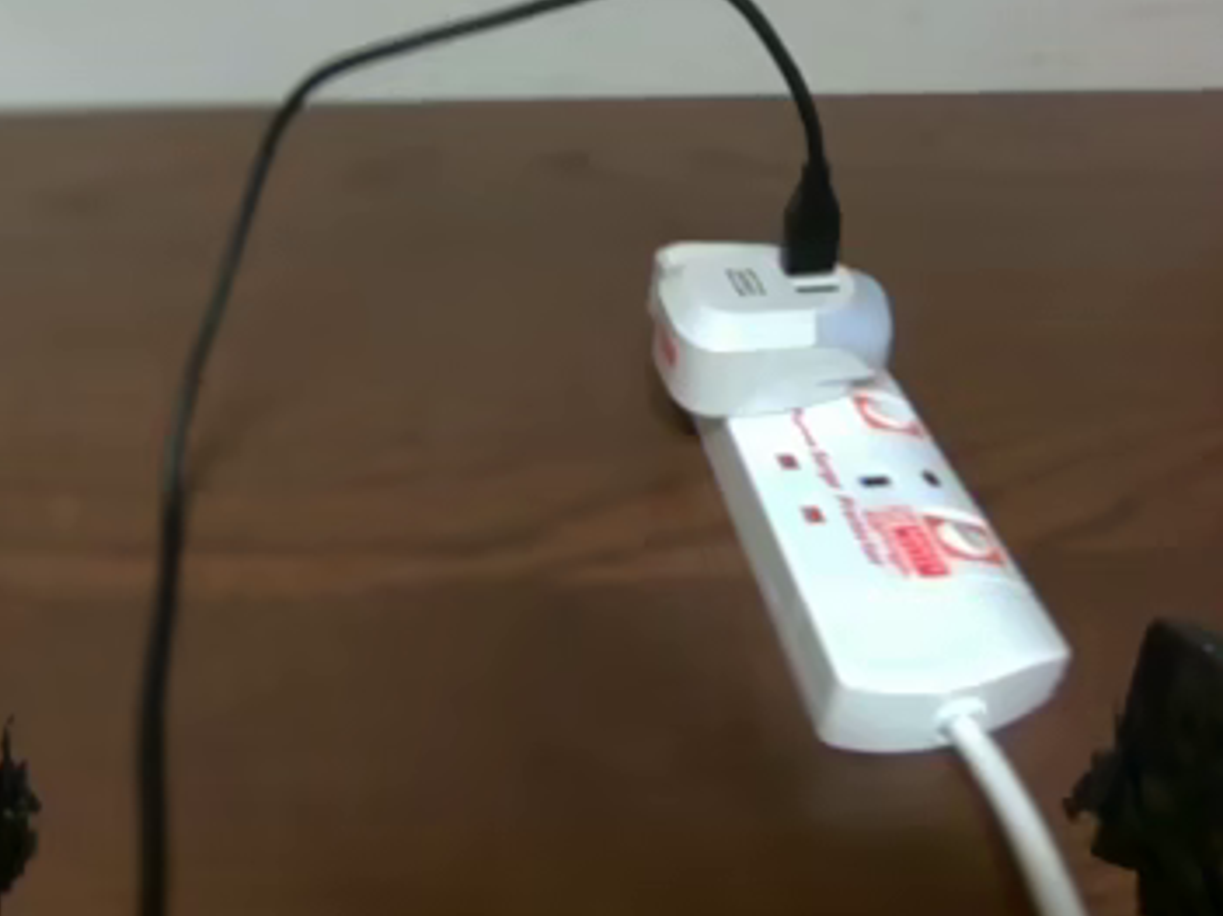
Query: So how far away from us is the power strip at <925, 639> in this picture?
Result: Roughly 27.3 centimeters from the viewpoint.
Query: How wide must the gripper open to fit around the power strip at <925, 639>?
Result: Roughly 6.6 centimeters.
